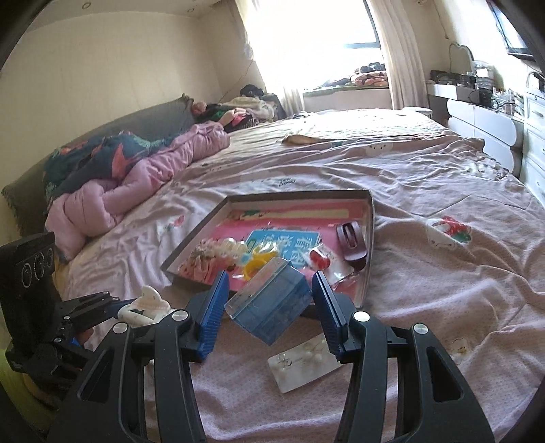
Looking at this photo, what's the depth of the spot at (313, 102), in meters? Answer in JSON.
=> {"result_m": 2.45}
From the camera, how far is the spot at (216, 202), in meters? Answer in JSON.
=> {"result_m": 0.55}
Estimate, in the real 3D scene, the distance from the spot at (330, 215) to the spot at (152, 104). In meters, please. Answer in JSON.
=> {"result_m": 2.38}
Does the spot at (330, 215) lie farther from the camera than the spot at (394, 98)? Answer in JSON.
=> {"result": false}
